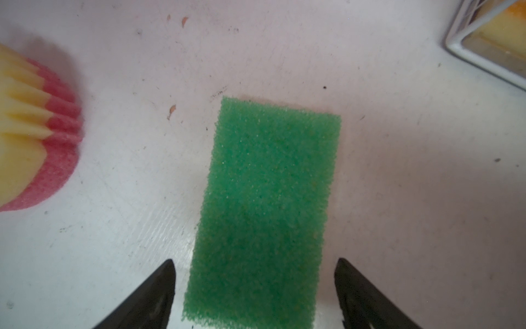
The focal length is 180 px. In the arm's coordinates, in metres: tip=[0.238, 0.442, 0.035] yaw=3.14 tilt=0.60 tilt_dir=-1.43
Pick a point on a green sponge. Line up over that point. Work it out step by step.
Green sponge: pixel (253, 283)
Going straight down, the gripper lands at: (250, 266)
Offset right in the picture ≈ 0.001 m
Offset up in the picture ≈ -0.008 m
Picture right, in the arm's axes = (cos(yaw), sin(yaw)) = (cos(3.14), sin(3.14)) = (-1.000, 0.002)
Picture up, in the arm's axes = (-sin(yaw), cos(yaw)) = (-0.002, -1.000)
Move = offset right × picture right + offset up × picture up = 0.001 × (-1.000, 0.002) + (-0.008) × (-0.002, -1.000) = (-0.001, 0.008) m
Target = tip + move = (0.238, 0.442) + (-0.001, 0.008) = (0.237, 0.450) m
Length of the move = √((-0.001)² + 0.008²) = 0.008 m
Lined up before the move (within 0.02 m)? 0.008 < 0.02, so yes
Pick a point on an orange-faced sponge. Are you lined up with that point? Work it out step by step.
Orange-faced sponge: pixel (41, 137)
Going straight down, the gripper lands at: (250, 266)
Offset right in the picture ≈ -0.124 m
Offset up in the picture ≈ 0.068 m
Picture right, in the arm's axes = (cos(yaw), sin(yaw)) = (cos(3.14), sin(3.14)) = (-1.000, 0.002)
Picture up, in the arm's axes = (-sin(yaw), cos(yaw)) = (-0.002, -1.000)
Move = offset right × picture right + offset up × picture up = -0.124 × (-1.000, 0.002) + 0.068 × (-0.002, -1.000) = (0.124, -0.068) m
Target = tip + move = (0.238, 0.442) + (0.124, -0.068) = (0.362, 0.374) m
Length of the move = √(0.124² + (-0.068)²) = 0.141 m
Lined up (within 0.02 m)? 0.141 ≥ 0.02, so no
